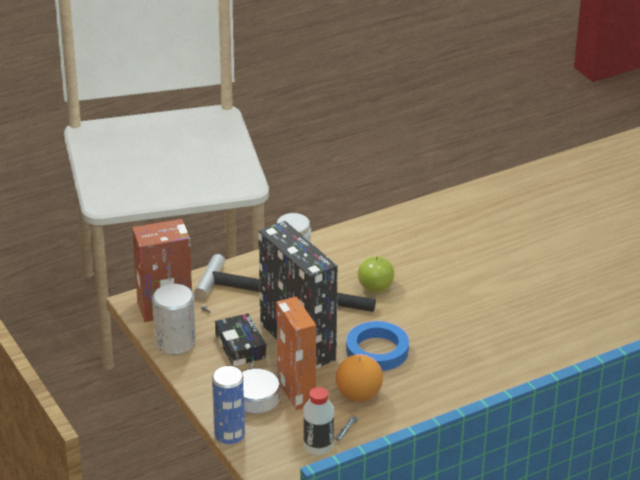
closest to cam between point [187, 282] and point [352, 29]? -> point [187, 282]
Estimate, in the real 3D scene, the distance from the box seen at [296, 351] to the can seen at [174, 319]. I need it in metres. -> 0.27 m
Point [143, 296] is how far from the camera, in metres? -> 3.35 m
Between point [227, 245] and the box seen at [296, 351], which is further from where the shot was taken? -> point [227, 245]
